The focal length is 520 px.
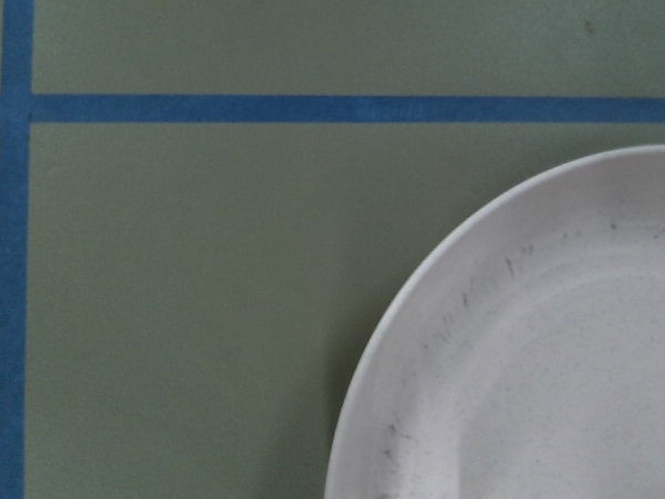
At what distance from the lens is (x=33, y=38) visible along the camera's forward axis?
0.579 ft

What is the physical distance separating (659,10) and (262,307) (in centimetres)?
18.6

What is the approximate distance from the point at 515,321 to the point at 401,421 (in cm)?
5.1

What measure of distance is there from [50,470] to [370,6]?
0.190m

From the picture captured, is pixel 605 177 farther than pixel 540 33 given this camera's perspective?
No

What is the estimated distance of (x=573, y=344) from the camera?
175mm

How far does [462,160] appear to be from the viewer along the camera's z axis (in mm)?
184

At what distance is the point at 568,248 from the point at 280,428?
0.114 m

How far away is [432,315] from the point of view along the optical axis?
16.3cm

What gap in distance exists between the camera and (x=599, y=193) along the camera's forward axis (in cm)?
17.0

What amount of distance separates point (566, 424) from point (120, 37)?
7.90 inches

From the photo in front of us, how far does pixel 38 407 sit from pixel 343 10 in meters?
0.169

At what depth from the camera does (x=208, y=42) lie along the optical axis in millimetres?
181

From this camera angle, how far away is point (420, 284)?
0.160m

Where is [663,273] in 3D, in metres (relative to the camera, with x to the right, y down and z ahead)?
(0.115, 0.008, 0.179)

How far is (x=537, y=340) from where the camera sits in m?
0.174

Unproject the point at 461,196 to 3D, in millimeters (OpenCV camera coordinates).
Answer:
(46, -19, 183)

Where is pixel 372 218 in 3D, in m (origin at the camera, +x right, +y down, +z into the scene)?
(0.014, -0.011, 0.180)

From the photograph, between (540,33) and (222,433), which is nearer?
(222,433)

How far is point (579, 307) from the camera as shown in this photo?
17.6cm
